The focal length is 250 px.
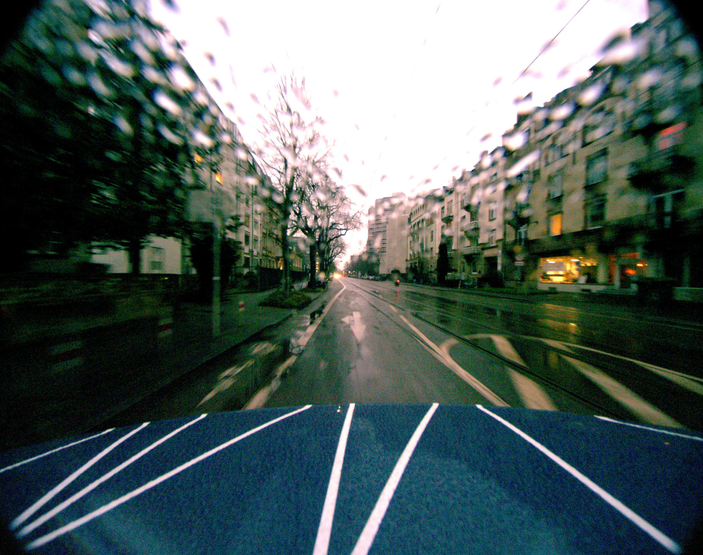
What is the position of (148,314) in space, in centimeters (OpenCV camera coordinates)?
(-660, 111, 796)

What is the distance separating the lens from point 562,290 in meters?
21.8

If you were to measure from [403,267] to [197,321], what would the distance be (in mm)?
70121

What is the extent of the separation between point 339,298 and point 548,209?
21.7 m

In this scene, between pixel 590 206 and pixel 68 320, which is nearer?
pixel 68 320

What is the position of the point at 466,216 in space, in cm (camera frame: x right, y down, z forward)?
(1758, -995, 3832)

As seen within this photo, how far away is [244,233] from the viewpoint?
106 ft

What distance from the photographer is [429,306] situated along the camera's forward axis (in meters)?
12.5

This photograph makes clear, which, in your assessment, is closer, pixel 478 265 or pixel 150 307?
pixel 150 307

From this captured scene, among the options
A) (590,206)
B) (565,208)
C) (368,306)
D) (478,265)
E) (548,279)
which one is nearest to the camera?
(368,306)

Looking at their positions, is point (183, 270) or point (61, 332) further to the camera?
point (183, 270)

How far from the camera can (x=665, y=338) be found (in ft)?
22.1

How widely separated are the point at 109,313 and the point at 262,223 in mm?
35900

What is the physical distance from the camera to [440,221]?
47512 millimetres

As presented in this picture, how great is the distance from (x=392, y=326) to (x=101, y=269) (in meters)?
11.7

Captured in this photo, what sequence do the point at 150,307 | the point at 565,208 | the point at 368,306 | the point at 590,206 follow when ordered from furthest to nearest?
the point at 565,208 > the point at 590,206 > the point at 368,306 > the point at 150,307

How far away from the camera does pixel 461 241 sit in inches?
1562

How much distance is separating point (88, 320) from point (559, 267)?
1170 inches

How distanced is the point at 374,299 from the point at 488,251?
23.3 m

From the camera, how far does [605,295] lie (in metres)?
17.5

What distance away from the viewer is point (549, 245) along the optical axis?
23140mm

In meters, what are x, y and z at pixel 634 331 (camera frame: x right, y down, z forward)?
(8.70, 1.59, 7.63)

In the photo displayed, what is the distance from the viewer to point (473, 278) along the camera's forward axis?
116 feet
